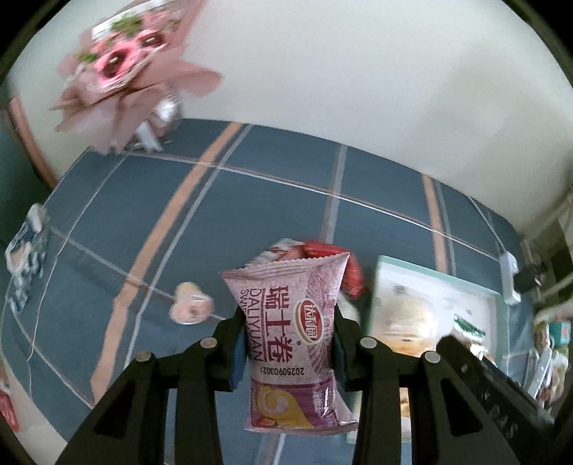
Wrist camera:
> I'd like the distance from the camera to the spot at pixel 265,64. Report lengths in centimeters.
30.2 cm.
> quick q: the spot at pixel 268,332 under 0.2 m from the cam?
Yes.
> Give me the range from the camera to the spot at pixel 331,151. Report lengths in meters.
0.393 m.
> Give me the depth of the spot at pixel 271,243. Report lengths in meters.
0.285 m.
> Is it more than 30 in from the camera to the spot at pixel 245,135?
No.
